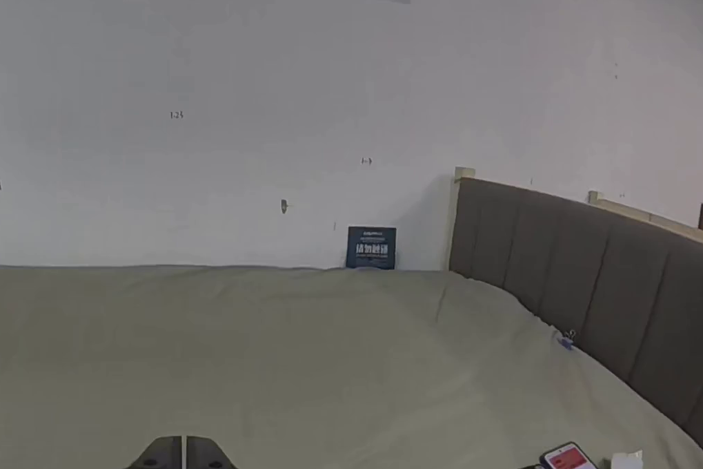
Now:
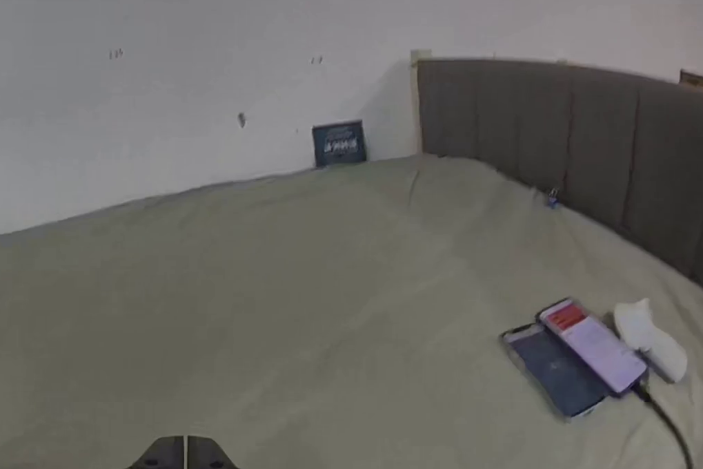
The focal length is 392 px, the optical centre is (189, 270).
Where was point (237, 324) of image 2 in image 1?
[266, 424]
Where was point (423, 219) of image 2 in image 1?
[447, 343]
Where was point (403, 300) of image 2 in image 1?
[424, 425]
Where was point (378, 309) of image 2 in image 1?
[401, 430]
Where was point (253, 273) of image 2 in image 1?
[284, 372]
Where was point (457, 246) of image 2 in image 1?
[477, 376]
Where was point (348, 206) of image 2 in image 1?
[377, 316]
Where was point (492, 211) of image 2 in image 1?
[512, 343]
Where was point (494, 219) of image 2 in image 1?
[512, 352]
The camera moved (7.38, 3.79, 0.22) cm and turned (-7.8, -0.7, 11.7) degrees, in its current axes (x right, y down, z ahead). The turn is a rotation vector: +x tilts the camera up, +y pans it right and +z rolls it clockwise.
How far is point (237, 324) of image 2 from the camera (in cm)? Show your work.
In image 1: (266, 424)
Lens distortion: too large to triangulate
Depth ≈ 48.3 cm
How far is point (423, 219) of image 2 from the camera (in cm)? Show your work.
In image 1: (447, 343)
Lens distortion: too large to triangulate
Depth ≈ 58.4 cm
